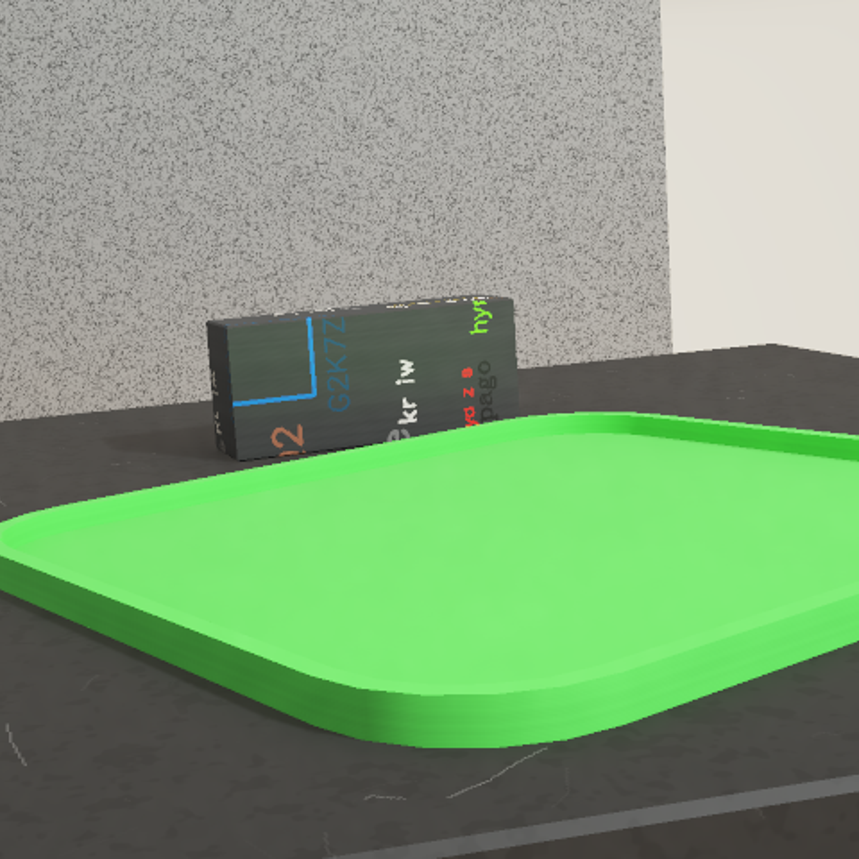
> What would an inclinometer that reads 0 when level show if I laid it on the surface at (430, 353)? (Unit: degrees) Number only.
90
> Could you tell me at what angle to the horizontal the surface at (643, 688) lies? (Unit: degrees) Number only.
90
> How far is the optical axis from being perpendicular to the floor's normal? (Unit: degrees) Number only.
9
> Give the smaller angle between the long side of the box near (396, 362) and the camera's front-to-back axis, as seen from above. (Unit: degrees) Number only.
69
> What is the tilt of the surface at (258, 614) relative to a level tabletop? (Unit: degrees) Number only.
0
